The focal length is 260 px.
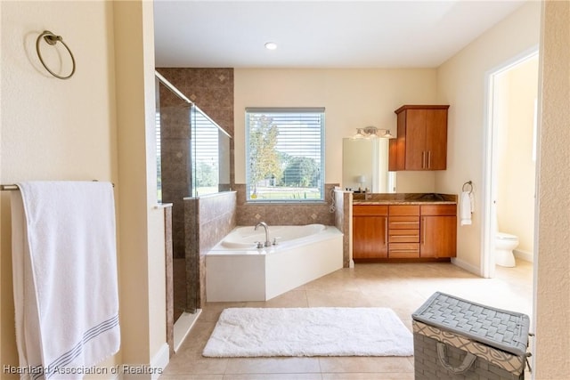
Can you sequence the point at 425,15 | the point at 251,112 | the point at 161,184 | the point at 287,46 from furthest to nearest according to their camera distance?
the point at 251,112 > the point at 287,46 > the point at 425,15 > the point at 161,184

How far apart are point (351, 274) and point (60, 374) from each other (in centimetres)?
289

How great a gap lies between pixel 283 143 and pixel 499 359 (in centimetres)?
345

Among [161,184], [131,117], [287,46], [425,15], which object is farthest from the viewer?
[287,46]

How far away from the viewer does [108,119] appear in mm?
1376

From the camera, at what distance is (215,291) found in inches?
101

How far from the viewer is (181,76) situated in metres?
3.97

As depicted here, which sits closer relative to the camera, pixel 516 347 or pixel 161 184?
pixel 516 347

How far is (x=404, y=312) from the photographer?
231 centimetres

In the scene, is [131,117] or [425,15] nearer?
[131,117]

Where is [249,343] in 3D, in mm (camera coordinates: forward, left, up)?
(1852, 251, -1097)

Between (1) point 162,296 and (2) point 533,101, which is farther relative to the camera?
(2) point 533,101

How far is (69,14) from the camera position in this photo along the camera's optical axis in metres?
1.14

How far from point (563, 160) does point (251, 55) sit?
3.59m

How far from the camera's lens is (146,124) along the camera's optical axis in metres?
1.46

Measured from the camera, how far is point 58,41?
107 cm

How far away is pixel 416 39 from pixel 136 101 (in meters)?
3.28

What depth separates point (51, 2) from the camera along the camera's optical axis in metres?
1.06

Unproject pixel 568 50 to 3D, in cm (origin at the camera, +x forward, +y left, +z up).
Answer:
(66, -73, 36)

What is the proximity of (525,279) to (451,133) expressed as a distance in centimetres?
204

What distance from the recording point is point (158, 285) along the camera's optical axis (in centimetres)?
158

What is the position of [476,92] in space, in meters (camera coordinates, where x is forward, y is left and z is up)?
(3.22, -2.37, 1.22)

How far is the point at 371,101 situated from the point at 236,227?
9.41ft
